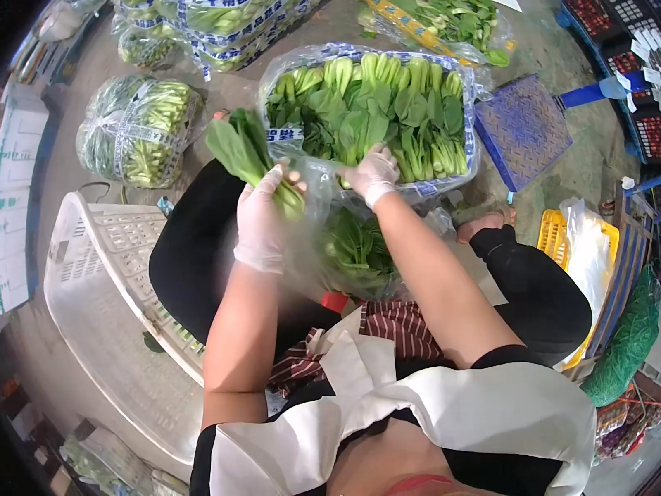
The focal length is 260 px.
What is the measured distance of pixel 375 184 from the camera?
17.07 inches

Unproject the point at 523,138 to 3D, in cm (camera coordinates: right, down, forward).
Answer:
(58.5, -33.9, 55.8)

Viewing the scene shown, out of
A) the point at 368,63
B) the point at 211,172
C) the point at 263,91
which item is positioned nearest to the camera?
the point at 211,172

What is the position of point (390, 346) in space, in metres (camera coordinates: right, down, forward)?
(0.079, 0.135, 0.323)

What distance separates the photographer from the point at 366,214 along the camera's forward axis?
540 mm

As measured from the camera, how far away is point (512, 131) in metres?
0.557

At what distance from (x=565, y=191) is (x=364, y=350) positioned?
1.007m

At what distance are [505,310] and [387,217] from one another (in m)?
0.383

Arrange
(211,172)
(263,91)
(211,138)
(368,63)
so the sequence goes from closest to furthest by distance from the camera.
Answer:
(211,138) → (211,172) → (368,63) → (263,91)

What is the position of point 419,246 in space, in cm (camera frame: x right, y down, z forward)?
(13.0, -0.2, 35.4)

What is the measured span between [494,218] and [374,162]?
0.434 metres

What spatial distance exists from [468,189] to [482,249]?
0.685 feet

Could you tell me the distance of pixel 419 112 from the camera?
1.619 ft

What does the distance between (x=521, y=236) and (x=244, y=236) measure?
864 mm

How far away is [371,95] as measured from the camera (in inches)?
18.07

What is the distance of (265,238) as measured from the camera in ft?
0.995

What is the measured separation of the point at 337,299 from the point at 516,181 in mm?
650

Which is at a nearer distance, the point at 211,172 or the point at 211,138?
the point at 211,138

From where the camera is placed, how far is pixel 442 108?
1.616 ft

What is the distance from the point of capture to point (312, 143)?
53.4 centimetres

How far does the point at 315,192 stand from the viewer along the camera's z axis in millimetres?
379

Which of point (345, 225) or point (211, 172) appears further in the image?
point (345, 225)

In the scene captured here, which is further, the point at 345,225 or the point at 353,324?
the point at 345,225
